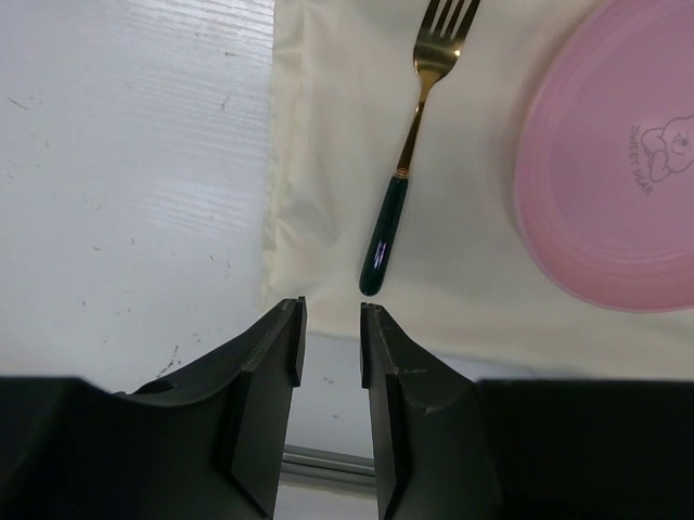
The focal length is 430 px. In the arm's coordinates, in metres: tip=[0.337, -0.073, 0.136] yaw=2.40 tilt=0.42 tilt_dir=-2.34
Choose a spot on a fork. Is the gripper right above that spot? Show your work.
Fork: pixel (445, 29)
Going straight down, the gripper lands at: (335, 201)
Error right in the picture ~ 0.055 m
Error up in the picture ~ 0.092 m
Picture right, in the arm's axes = (cos(yaw), sin(yaw)) = (cos(2.40), sin(2.40)) = (-0.737, 0.675)
Picture up, in the arm's axes = (-sin(yaw), cos(yaw)) = (-0.675, -0.737)
Move = error right * picture right + error up * picture up = 0.055 * (-0.737, 0.675) + 0.092 * (-0.675, -0.737) = (-0.103, -0.031) m
New position = tip + move = (0.337, -0.073) + (-0.103, -0.031) = (0.234, -0.104) m
Length of the move = sqrt((-0.103)**2 + (-0.031)**2) = 0.108 m
Lined up (within 0.02 m)? 0.108 >= 0.02, so no
